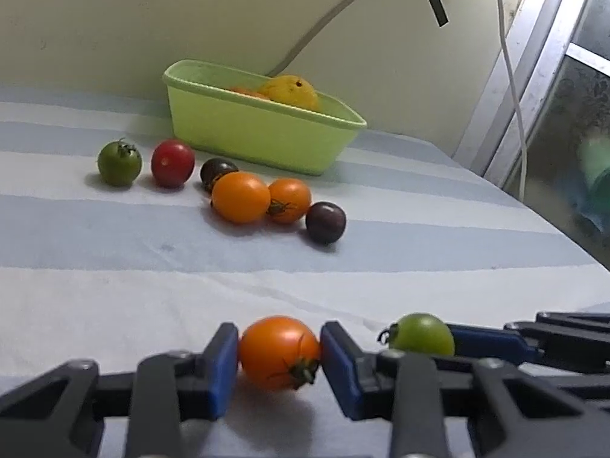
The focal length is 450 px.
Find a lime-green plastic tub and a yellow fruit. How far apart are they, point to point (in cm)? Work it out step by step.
Lime-green plastic tub: pixel (216, 120), depth: about 33.9 cm
Yellow fruit: pixel (291, 90), depth: about 42.9 cm
Offset across the image: about 7.8 cm
Depth offset = 42.9 - 33.9 = 9.0 cm
Total distance = sqrt(offset across the image^2 + depth offset^2) = sqrt(7.8^2 + 9.0^2) = 11.9 cm
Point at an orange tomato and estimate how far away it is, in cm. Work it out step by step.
Position in the image: (277, 349)
Opposite edges: (279, 315), (279, 390)
Apparent size = 390 - 315 = 75 px
Actual size: about 2.6 cm
Depth = focal length * actual size / apparent size = 450 * 2.6 / 75 = 15.6 cm
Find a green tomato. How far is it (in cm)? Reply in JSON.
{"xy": [421, 333], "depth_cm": 18.4}
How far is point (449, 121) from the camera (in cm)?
69.6
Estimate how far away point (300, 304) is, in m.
0.22
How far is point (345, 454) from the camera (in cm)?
15.1
